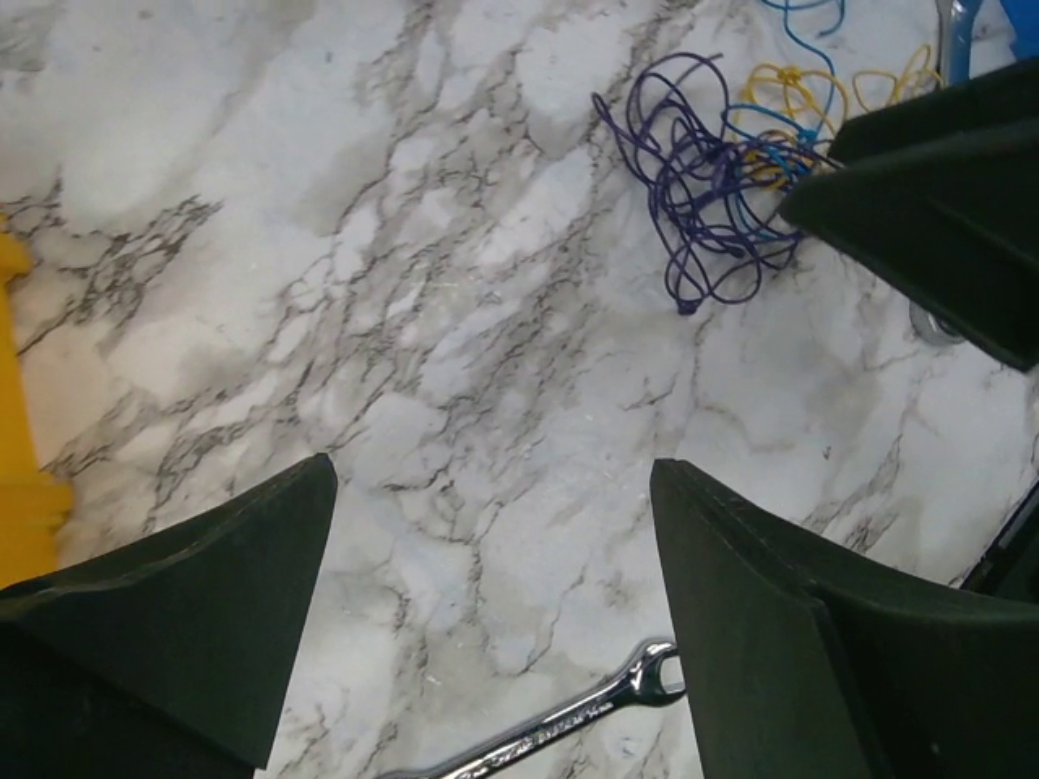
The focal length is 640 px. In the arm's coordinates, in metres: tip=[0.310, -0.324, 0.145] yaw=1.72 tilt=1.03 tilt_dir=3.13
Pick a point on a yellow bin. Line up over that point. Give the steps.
Yellow bin: at (34, 499)
Where the gripper would land: (434, 481)
Error right in the image ≈ -0.136 m
Error up in the image ≈ -0.007 m
Image right, in the arm's axes = (cos(yaw), sin(yaw)) = (cos(1.72), sin(1.72)) = (-0.149, 0.989)
Image up, in the arm's axes = (-sin(yaw), cos(yaw)) = (-0.989, -0.149)
Move = error right · image right + error up · image up = -0.136 · (-0.149, 0.989) + (-0.007) · (-0.989, -0.149) = (0.027, -0.133) m
New position = tip + move = (0.310, -0.324) + (0.027, -0.133) = (0.337, -0.457) m
Distance to move = √(0.027² + (-0.133)²) = 0.136 m
Lined up to begin with (within 0.02 m)? 0.136 ≥ 0.02, so no
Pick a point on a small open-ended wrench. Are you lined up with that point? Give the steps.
Small open-ended wrench: at (637, 685)
Where the gripper would land: (434, 481)
Error right in the image ≈ 0.091 m
Error up in the image ≈ -0.089 m
Image right, in the arm's axes = (cos(yaw), sin(yaw)) = (cos(1.72), sin(1.72)) = (-0.149, 0.989)
Image up, in the arm's axes = (-sin(yaw), cos(yaw)) = (-0.989, -0.149)
Move = error right · image right + error up · image up = 0.091 · (-0.149, 0.989) + (-0.089) · (-0.989, -0.149) = (0.074, 0.103) m
New position = tip + move = (0.310, -0.324) + (0.074, 0.103) = (0.384, -0.221) m
Distance to move = √(0.074² + 0.103²) = 0.127 m
Lined up (within 0.02 m)? 0.127 ≥ 0.02, so no
